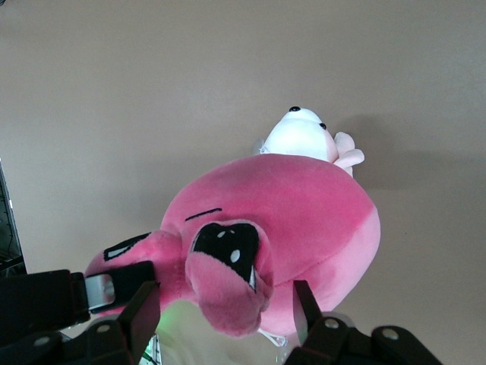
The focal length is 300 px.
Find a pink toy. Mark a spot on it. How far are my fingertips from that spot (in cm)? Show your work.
Where the fingertips would meet: at (225, 290), depth ≈ 16.4 cm
Pink toy: at (269, 220), depth ≈ 17.2 cm
Forward = object depth − fingertip depth = 17.2 − 16.4 = 0.8 cm
Right of the fingertips ≈ 2.5 cm
Down from the fingertips ≈ -3.8 cm
Total distance = √(forward² + right² + down²) = √(0.8² + 2.5² + (-3.8)²) = 4.6 cm
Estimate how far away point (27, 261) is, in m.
1.22
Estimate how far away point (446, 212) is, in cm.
44.0
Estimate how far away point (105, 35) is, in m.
0.72
